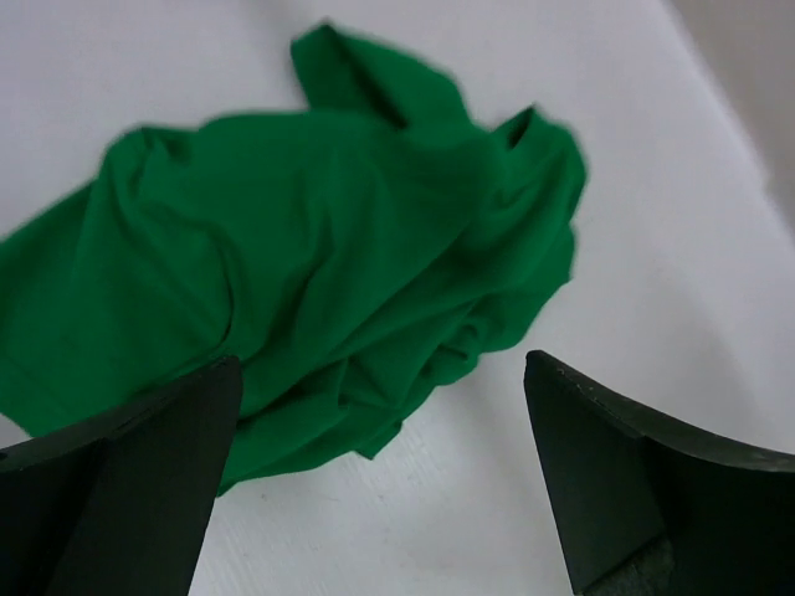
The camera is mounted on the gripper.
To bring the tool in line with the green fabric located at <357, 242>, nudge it left.
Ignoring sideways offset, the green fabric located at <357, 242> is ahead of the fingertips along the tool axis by 12cm.
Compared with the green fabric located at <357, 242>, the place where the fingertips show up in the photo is lower.
